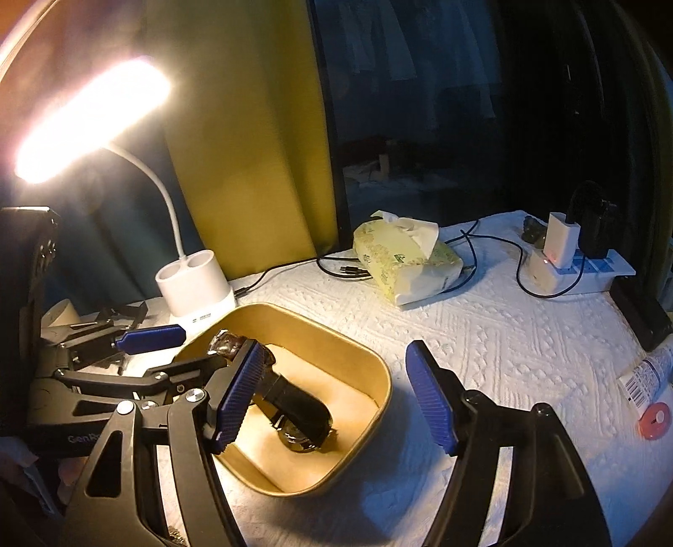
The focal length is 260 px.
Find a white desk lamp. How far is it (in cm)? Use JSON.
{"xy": [194, 289], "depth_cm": 29.7}
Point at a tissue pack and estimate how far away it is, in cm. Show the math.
Position in the image: (403, 255)
Edges: (373, 278), (438, 230)
Span in the image = sqrt((438 - 373)^2 + (278 - 230)^2) = 81 px
True span ≈ 8.7 cm
Depth = focal length * true span / span in the image = 260 * 8.7 / 81 = 27.9 cm
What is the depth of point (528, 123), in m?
0.379
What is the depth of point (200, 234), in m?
0.345
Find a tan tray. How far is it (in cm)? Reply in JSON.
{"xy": [340, 371], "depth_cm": 19.7}
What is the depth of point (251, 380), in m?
0.096
